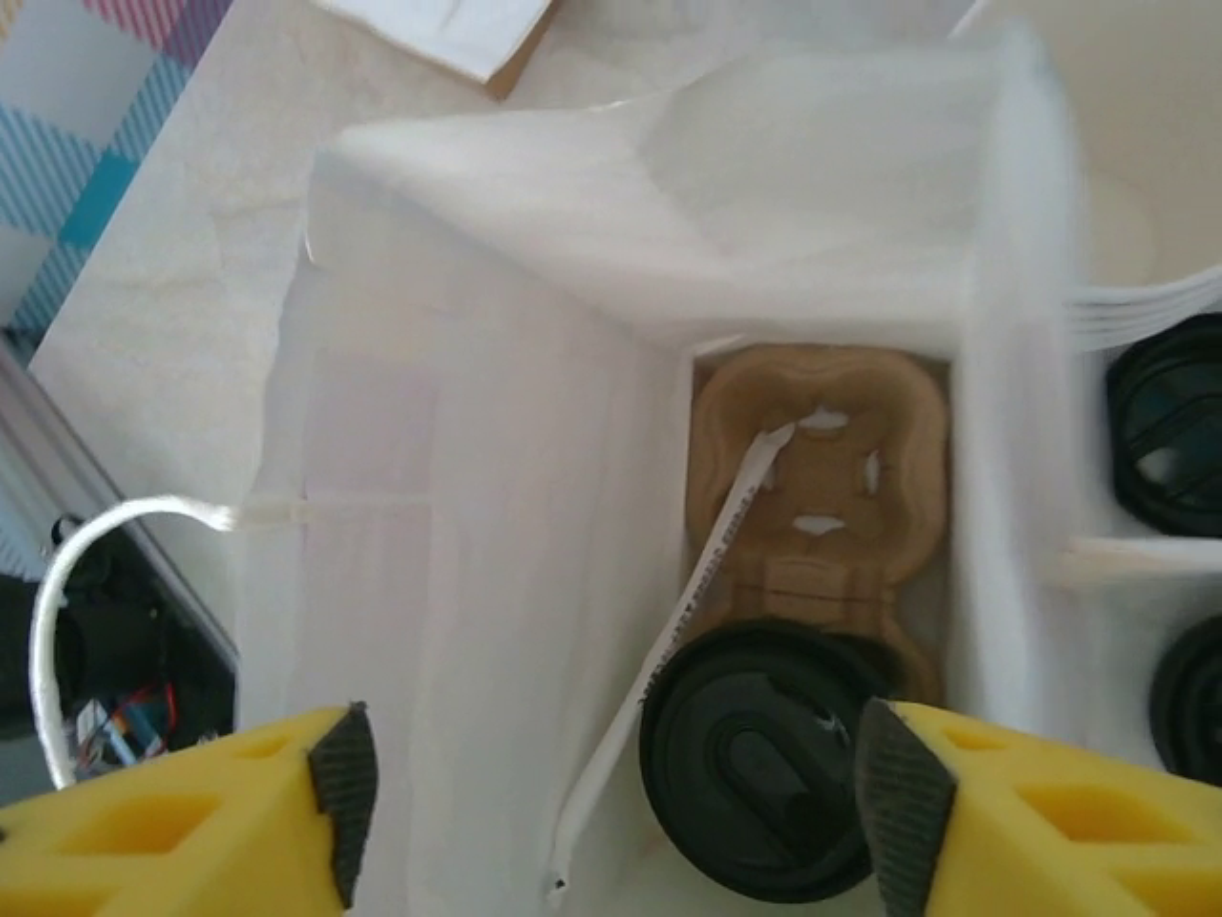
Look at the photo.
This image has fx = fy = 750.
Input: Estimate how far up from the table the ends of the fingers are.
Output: ~27.9cm
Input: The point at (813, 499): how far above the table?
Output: ~0.0cm
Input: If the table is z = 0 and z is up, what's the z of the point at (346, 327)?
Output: ~25.0cm
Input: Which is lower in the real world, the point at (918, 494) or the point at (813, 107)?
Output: The point at (918, 494)
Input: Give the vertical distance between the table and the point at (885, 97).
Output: ~25.8cm
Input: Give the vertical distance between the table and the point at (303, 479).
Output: ~25.5cm
